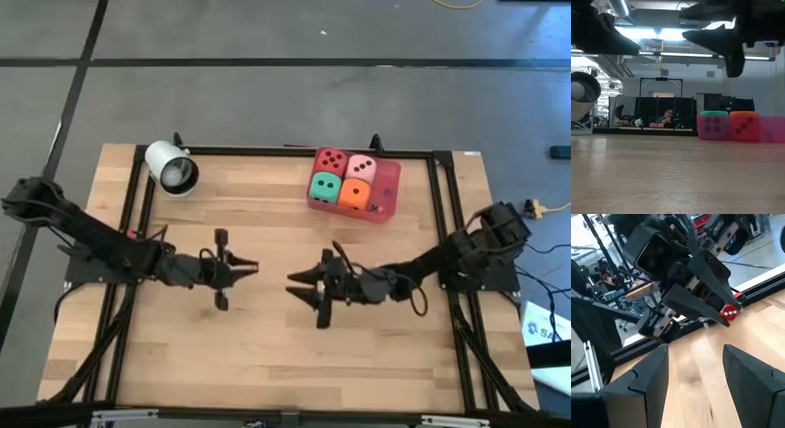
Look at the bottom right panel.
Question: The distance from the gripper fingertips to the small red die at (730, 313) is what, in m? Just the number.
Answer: 0.083

